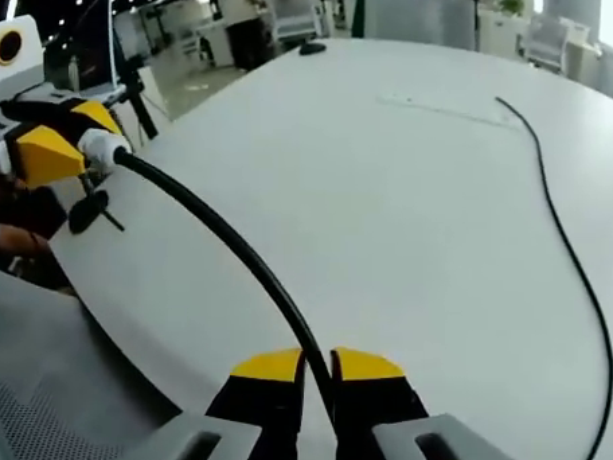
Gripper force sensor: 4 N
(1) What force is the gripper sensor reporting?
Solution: The gripper force sensor is reporting 4 N.
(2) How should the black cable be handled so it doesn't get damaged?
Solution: Hold it gently and avoid bending it sharply or kinking it.
(3) Distance of pixel 449,343 from camera < 31 cm? Answer yes or no.
Solution: Yes.
(4) How far away does pixel 139,59 sit from the point where this was shot, in cm? No need to be exact. Tell me briefly.
Solution: Looking through the camera, pixel 139,59 is about 367 cm away.
(5) Find the depth of the gland at 104,147. Use cm. No need to be exact. Answer in a sentence.
Solution: The gland at 104,147 has a depth from the camera of 11 cm.
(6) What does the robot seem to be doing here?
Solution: It seems to be handling a black cable with a white fitting, using two grippers.
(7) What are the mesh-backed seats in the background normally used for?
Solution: Sitting on
